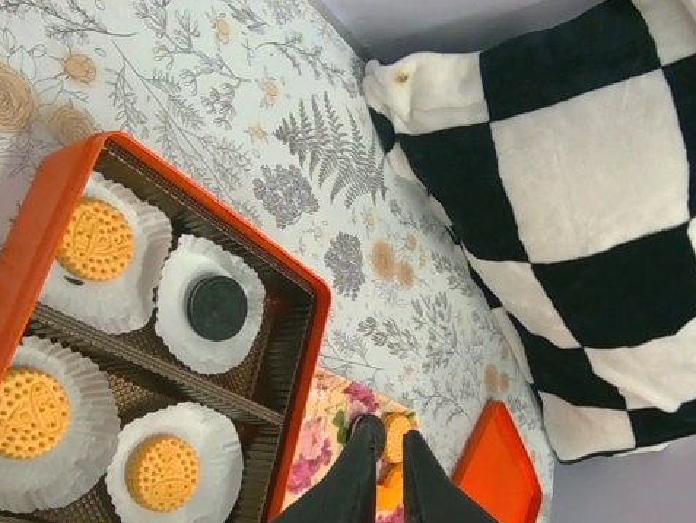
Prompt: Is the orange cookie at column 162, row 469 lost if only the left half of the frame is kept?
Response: no

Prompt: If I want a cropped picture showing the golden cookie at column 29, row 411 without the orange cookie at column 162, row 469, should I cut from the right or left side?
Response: right

